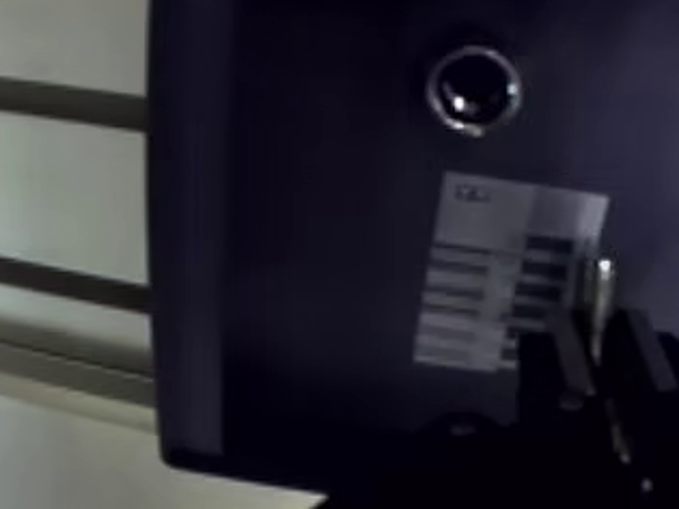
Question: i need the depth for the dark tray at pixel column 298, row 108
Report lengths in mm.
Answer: about 171 mm

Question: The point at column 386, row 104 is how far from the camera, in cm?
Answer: about 16.8 cm

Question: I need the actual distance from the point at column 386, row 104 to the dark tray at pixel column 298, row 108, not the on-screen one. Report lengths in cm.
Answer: about 1.9 cm

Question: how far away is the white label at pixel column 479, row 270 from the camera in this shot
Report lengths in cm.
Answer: about 18.4 cm

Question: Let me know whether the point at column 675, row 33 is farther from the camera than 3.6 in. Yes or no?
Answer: yes

